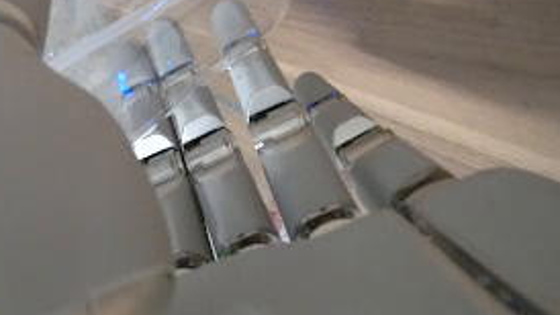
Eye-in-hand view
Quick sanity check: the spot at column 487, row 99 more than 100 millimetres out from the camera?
Yep
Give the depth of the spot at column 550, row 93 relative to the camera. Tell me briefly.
Its depth is about 163 millimetres.
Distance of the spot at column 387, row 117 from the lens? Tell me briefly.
Looks like 244 millimetres.
